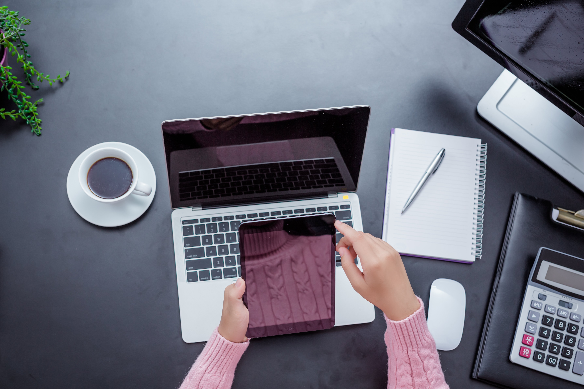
In real life, the laptop keyboard at pixel x=225, y=242 is about 10 inches long.
The width of the spiral notebook at pixel x=438, y=198 is 6 inches.
The tablet at pixel x=288, y=274 measures 5 inches across.
Width-wise, the white saucer at pixel x=115, y=208 comes in at 5 inches.
From the lens, the spiral notebook at pixel x=438, y=198 is about 30 inches away.
The actual distance between the laptop at pixel x=258, y=191 and the tablet at pixel x=288, y=274 is close to 5 inches.
The camera depth at the tablet at pixel x=288, y=274 is 28 inches.
The white saucer at pixel x=115, y=208 is at a depth of 29 inches.
